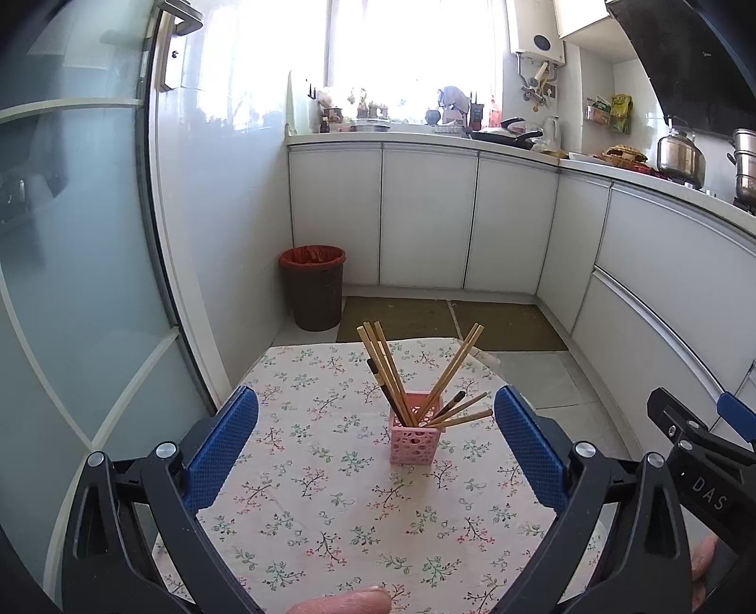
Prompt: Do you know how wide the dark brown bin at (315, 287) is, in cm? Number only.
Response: 23.7

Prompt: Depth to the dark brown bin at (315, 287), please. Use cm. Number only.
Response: 105.0

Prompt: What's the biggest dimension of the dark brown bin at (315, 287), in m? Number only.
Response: 0.365

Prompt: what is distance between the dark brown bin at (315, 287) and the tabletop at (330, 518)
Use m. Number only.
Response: 0.833

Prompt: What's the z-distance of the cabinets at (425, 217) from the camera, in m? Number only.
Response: 1.166

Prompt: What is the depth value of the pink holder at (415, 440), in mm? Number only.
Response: 372

